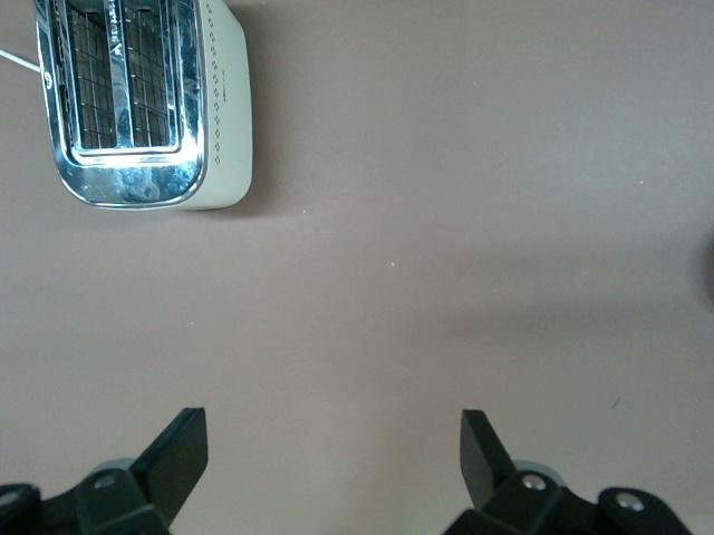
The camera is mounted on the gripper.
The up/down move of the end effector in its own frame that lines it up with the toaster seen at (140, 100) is 20.7 cm up.
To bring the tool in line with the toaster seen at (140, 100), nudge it left.
